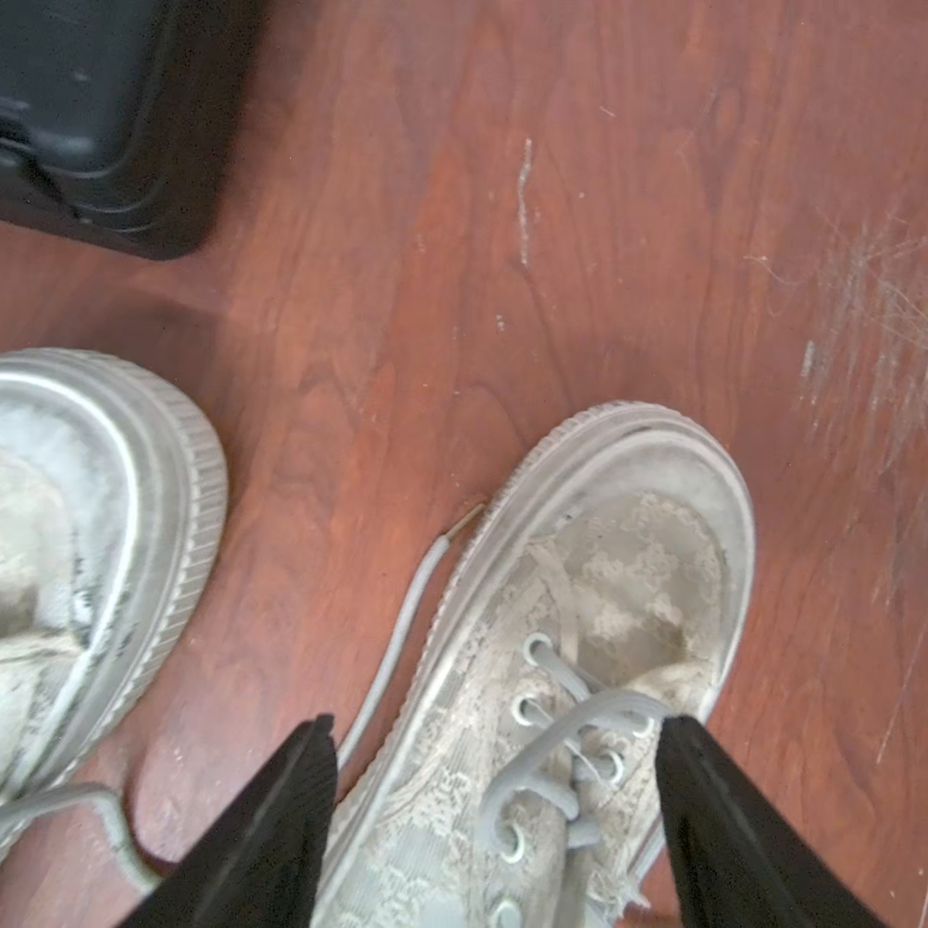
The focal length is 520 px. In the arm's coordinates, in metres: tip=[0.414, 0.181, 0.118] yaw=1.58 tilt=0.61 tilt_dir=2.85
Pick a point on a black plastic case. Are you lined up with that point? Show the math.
Black plastic case: at (58, 110)
Spot straight below the gripper: (464, 666)
Offset right in the image ~ -0.106 m
Offset up in the image ~ 0.134 m
Image right, in the arm's axes = (cos(yaw), sin(yaw)) = (cos(1.58), sin(1.58)) = (-0.009, 1.000)
Image up, in the arm's axes = (-sin(yaw), cos(yaw)) = (-1.000, -0.009)
Move = offset right * image right + offset up * image up = -0.106 * (-0.009, 1.000) + 0.134 * (-1.000, -0.009) = (-0.133, -0.107) m
Goal = tip + move = (0.414, 0.181) + (-0.133, -0.107) = (0.281, 0.074) m
Distance to move = sqrt((-0.133)**2 + (-0.107)**2) = 0.171 m
Lined up (within 0.02 m)? 0.171 >= 0.02, so no
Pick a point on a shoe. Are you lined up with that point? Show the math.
Shoe: at (1, 533)
Spot straight below the gripper: (464, 666)
Offset right in the image ~ -0.129 m
Offset up in the image ~ 0.035 m
Image right, in the arm's axes = (cos(yaw), sin(yaw)) = (cos(1.58), sin(1.58)) = (-0.009, 1.000)
Image up, in the arm's axes = (-sin(yaw), cos(yaw)) = (-1.000, -0.009)
Move = offset right * image right + offset up * image up = -0.129 * (-0.009, 1.000) + 0.035 * (-1.000, -0.009) = (-0.034, -0.129) m
Goal = tip + move = (0.414, 0.181) + (-0.034, -0.129) = (0.380, 0.052) m
Distance to move = sqrt((-0.034)**2 + (-0.129)**2) = 0.133 m
Lined up (within 0.02 m)? 0.133 >= 0.02, so no
